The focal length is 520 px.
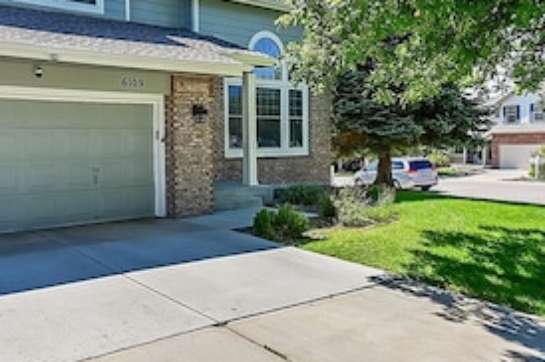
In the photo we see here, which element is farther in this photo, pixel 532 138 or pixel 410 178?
pixel 532 138

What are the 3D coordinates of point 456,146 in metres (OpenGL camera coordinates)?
(5.78, 1.23, -18.89)

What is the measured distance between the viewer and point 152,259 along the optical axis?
273 inches

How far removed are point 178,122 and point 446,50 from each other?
495 cm

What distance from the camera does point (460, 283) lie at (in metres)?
6.84

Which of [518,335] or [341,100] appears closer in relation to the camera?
[518,335]

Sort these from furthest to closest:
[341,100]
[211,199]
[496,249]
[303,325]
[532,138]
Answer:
[532,138]
[341,100]
[211,199]
[496,249]
[303,325]

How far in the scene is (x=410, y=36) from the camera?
316 inches

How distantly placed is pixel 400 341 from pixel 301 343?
0.89 metres

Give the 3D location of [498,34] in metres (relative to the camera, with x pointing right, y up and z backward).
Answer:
(2.79, 1.93, -7.43)

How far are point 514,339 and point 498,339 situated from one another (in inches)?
5.5

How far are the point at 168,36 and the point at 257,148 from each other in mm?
3899

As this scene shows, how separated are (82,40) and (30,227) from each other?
11.2ft

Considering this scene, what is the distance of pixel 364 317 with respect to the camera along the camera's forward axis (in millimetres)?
5404

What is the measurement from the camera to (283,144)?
14328 mm

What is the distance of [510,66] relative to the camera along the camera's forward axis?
8962 millimetres

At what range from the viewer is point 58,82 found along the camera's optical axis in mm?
8351

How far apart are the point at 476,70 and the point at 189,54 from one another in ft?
16.1

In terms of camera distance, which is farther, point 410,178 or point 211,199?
point 410,178

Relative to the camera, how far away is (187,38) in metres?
11.6

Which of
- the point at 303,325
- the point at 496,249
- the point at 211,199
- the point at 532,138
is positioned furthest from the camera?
the point at 532,138

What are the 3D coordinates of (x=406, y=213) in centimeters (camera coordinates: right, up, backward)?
(256, -63, -1147)

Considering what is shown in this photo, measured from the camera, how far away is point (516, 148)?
4150 centimetres
